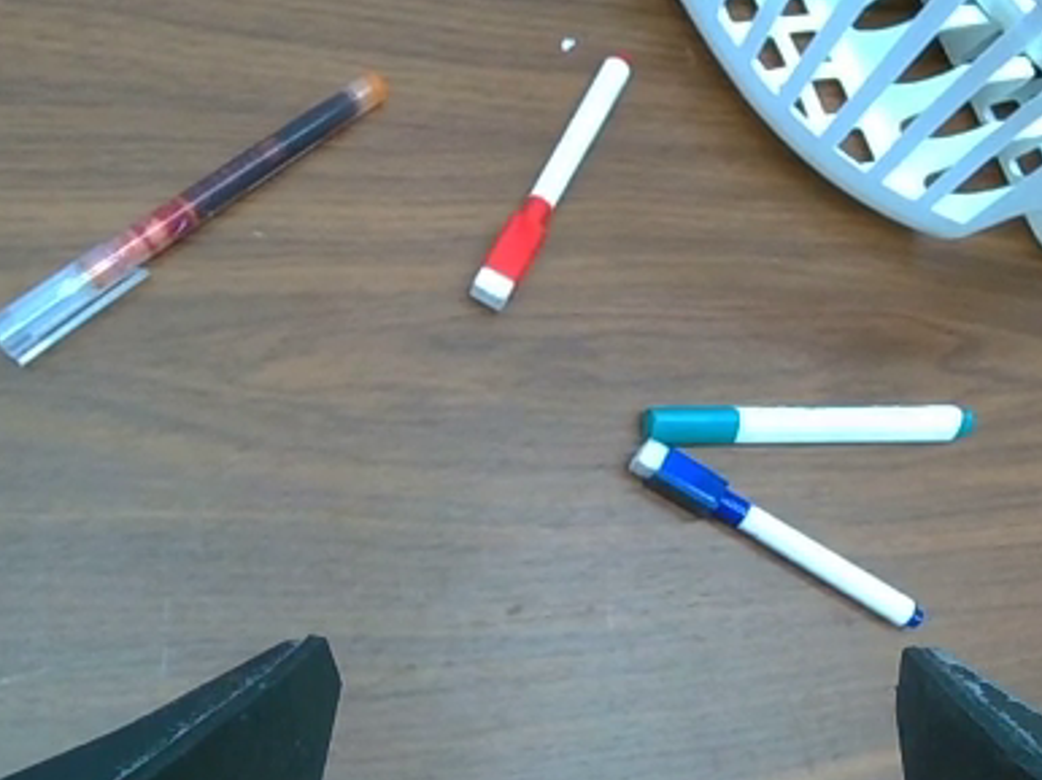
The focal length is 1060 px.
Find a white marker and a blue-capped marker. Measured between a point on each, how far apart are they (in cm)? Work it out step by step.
White marker: pixel (511, 255), depth ≈ 33.5 cm
Blue-capped marker: pixel (668, 470), depth ≈ 33.4 cm
Offset in the image plane ≈ 8.5 cm
Depth offset = 33.5 − 33.4 = 0.1 cm
Straight-line distance = √(offset in the image plane² + depth offset²) = √(8.5² + 0.1²) = 8.5 cm
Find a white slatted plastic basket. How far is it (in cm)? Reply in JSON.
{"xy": [938, 12], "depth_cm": 29.5}
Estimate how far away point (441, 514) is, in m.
0.319
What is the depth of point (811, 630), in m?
0.349
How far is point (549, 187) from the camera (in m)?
0.349
